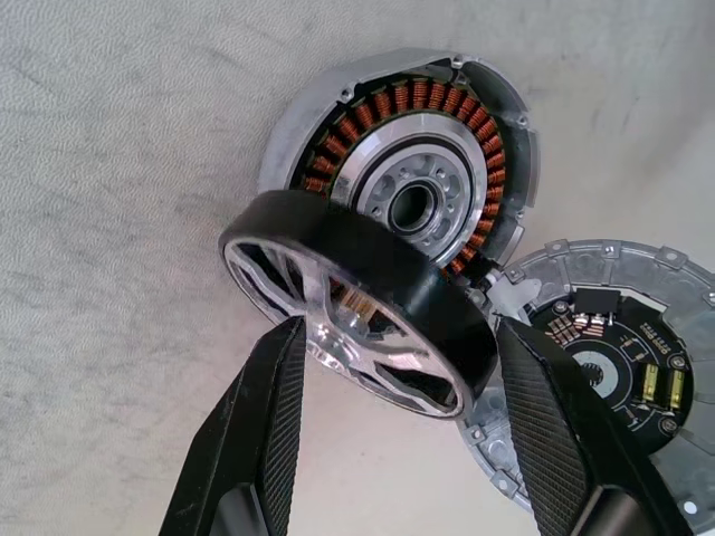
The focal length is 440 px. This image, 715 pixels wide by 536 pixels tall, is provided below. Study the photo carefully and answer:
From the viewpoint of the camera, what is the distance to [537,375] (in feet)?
0.270

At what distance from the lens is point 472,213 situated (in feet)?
0.505

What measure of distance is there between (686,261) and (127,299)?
0.165 m

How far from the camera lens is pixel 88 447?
16.1 centimetres

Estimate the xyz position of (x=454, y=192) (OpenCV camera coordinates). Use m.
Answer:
(0.034, -0.024, 0.148)

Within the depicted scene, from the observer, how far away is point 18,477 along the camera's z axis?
5.98 inches

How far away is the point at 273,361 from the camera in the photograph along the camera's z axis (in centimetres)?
8.4

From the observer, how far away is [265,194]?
10.8 cm

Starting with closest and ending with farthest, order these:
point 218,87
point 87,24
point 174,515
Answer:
point 174,515 < point 87,24 < point 218,87

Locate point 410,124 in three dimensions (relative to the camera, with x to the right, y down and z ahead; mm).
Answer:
(17, -40, 126)

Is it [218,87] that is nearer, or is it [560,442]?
[560,442]

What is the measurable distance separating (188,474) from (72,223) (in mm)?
90

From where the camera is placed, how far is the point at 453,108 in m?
0.133

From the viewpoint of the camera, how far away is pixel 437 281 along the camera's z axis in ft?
0.309

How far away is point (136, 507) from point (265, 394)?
0.509ft

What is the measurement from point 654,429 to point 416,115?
0.346 ft

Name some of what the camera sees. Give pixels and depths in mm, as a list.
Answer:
- lid (637,335): 122 mm
- spoked rotor (370,262): 90 mm
- motor housing (504,126): 146 mm

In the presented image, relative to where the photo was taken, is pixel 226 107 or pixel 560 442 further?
pixel 226 107
